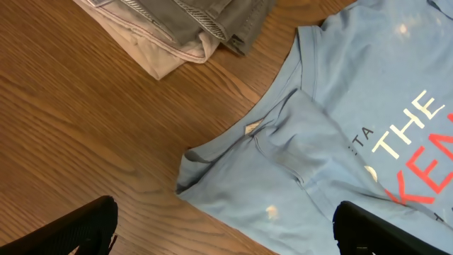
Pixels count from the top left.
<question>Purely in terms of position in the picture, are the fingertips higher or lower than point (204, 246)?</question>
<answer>higher</answer>
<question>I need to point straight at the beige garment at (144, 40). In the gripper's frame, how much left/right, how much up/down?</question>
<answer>left 8.9 centimetres, up 4.9 centimetres</answer>
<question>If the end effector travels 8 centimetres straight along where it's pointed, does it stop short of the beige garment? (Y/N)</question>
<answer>Y</answer>
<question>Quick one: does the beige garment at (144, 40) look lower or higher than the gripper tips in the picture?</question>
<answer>higher</answer>
